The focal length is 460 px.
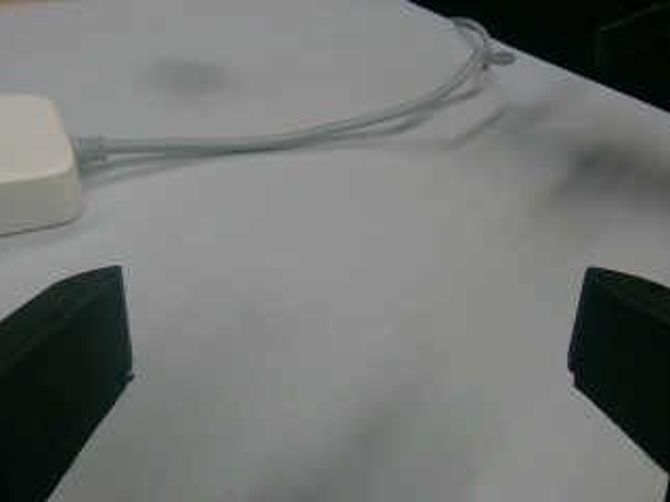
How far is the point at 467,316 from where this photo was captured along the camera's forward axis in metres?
0.22

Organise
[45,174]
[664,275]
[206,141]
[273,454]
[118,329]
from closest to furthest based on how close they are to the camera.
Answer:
1. [118,329]
2. [273,454]
3. [45,174]
4. [206,141]
5. [664,275]

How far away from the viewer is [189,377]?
0.17 meters

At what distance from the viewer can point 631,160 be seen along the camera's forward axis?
1.285ft

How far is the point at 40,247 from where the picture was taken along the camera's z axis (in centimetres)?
19.0

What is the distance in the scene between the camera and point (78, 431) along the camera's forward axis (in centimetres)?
6.8

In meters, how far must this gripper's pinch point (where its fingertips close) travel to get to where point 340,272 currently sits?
0.11

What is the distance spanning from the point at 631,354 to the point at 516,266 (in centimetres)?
19.2

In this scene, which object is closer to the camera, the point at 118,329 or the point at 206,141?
the point at 118,329

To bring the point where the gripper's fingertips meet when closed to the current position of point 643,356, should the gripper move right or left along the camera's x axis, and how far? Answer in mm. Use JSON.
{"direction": "right", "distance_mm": 46}

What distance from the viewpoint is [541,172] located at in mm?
342

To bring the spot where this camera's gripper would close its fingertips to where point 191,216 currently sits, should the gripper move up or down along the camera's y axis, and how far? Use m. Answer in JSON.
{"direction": "up", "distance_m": 0.025}

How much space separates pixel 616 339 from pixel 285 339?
13.2cm

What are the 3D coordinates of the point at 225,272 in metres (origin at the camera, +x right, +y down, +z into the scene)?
(-0.051, 0.010, 0.206)

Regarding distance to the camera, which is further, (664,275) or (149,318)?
(664,275)

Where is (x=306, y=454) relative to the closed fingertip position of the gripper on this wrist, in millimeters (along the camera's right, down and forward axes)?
(-13, 64, 45)

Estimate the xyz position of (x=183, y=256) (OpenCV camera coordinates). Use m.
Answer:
(-0.070, 0.002, 0.206)

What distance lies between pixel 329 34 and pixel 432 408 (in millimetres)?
374

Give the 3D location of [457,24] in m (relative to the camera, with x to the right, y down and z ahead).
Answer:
(0.145, -0.271, 0.548)

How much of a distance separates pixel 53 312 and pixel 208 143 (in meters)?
0.21

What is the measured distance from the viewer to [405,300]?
222 millimetres

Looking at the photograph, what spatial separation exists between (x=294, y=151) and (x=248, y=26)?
7.73 inches

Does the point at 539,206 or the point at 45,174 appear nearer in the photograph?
the point at 45,174

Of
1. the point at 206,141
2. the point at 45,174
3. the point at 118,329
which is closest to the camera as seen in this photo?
the point at 118,329

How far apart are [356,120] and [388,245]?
0.12m

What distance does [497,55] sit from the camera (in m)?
0.48

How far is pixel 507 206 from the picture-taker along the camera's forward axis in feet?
0.99
